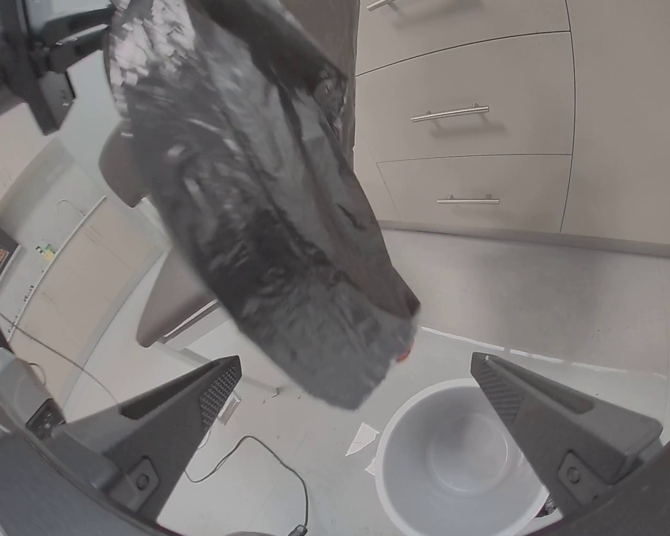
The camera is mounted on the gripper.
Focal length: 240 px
Input: Looking at this photo, what's the depth of the spot at (576,247)?
Output: 0.494 metres.
Input: How far do you reckon the spot at (375,31) is from the spot at (401,156)?
Output: 0.284 metres.
Input: Distance of the spot at (558,227) relative to the spot at (414,371)?
Output: 0.496 metres.
Input: the depth at the spot at (558,227)?
Output: 0.437 metres.
Input: How far does the spot at (414,371) lie from the point of view of this shot?
Output: 0.575 metres.
Input: Using depth, how far is the spot at (391,65) from the spot at (554,70)?
Output: 0.283 metres.
Input: From the camera's point of view, is the spot at (401,156) or the spot at (391,65) farther away?
Output: The spot at (401,156).
Input: Please report the distance between the lens and the spot at (554,70).
Output: 0.207 metres.
